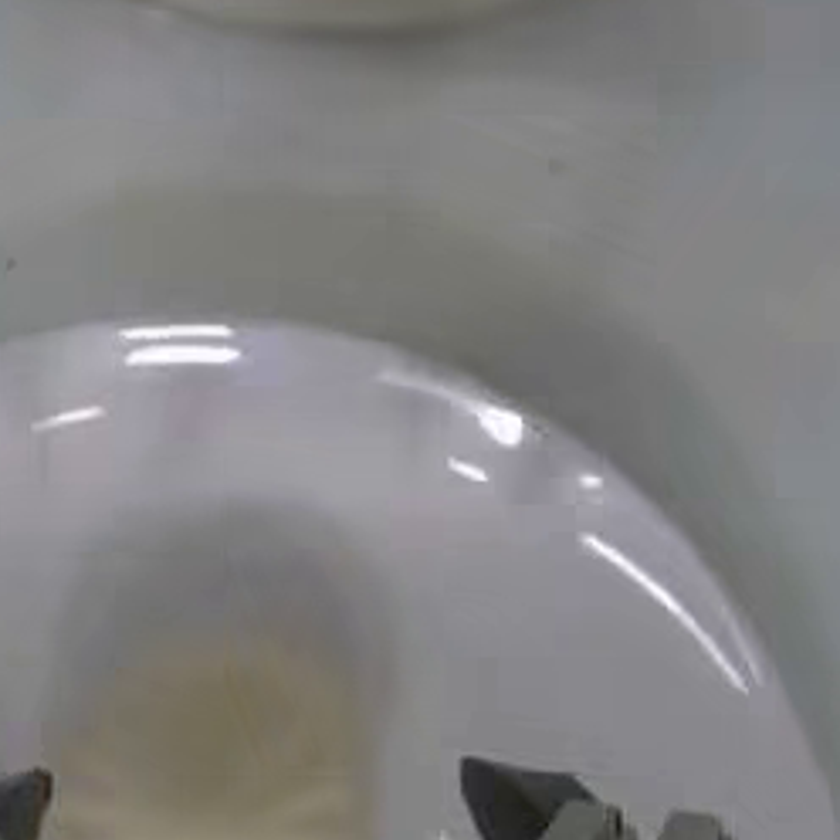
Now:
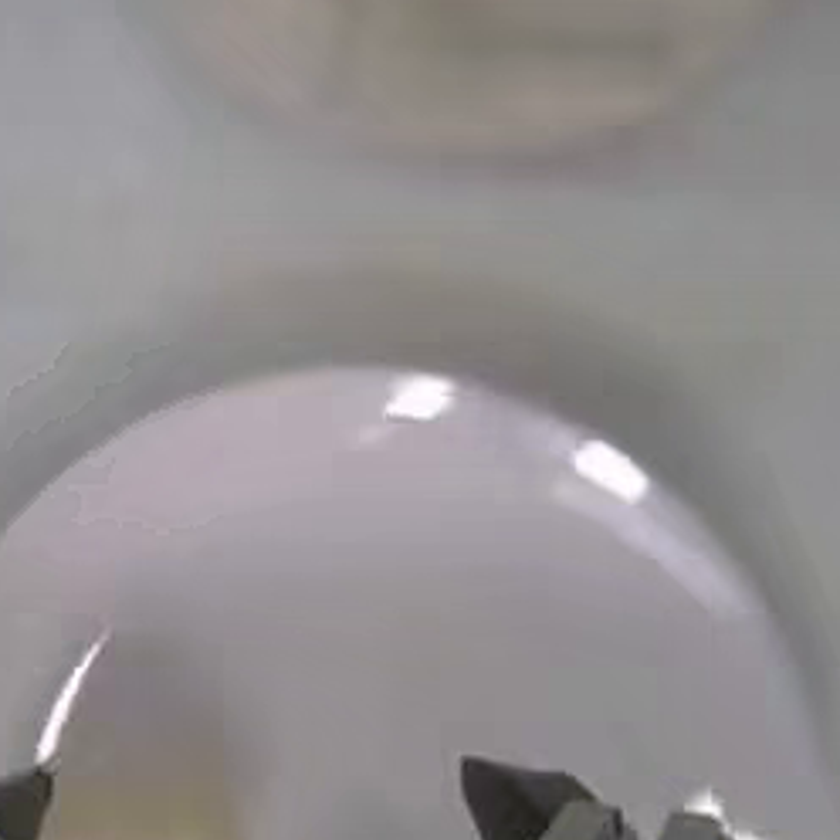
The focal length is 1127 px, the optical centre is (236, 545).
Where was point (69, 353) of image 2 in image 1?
out of view
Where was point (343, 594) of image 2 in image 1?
[206, 603]
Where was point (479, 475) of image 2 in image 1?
[390, 431]
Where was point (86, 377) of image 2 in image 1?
out of view
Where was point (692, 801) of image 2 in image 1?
out of view
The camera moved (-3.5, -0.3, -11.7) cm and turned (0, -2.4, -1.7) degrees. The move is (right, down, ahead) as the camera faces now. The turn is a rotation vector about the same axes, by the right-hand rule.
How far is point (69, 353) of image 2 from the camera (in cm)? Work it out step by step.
Match in image 1: out of view, so can't triangulate
Depth ≈ 41.9 cm
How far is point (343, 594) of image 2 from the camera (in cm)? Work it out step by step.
Match in image 1: (206, 603)
Lens distortion: small
Corrected for the turn = (206, 603) rotated by (0, 2.4, 1.7) degrees = (252, 603)
Disparity in x = 252 - 343 = -91 px
Pixels from centre = 252 - 236 = 16 px
Depth = (focal length · move right - pixels from centre · move ahead) / disparity = (1127 · (-3.5) - 16 · (-11.7)) / (-91) = (-3944.5 - (-187.2)) / (-91) = -3757.3 / (-91) = 41.3 cm
